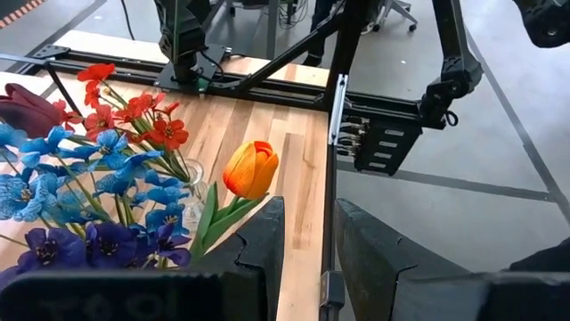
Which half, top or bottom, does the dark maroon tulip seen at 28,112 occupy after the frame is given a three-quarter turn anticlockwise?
top
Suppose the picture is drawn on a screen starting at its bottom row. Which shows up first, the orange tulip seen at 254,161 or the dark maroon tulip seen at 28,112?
the orange tulip
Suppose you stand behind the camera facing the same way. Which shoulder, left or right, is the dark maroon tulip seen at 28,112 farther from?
right
